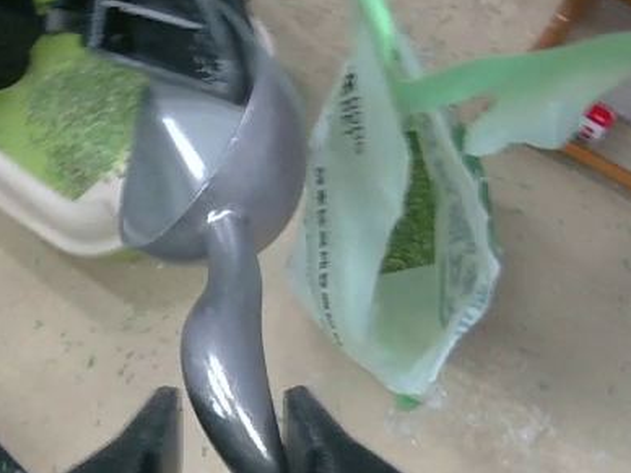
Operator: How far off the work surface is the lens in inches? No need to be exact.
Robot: 22
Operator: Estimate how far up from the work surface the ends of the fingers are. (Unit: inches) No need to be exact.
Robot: 16
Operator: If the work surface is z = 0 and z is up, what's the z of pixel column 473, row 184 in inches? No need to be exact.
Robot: 9
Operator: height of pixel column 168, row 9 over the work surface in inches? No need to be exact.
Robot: 13
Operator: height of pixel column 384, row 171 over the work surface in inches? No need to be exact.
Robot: 9
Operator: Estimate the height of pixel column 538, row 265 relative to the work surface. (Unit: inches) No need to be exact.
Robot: 0
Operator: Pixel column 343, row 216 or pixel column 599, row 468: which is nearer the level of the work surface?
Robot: pixel column 599, row 468
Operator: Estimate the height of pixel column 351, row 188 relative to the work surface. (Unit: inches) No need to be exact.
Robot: 8
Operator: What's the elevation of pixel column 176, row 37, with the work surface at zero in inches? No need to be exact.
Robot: 13
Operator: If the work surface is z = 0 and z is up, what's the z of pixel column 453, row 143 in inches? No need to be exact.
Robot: 9
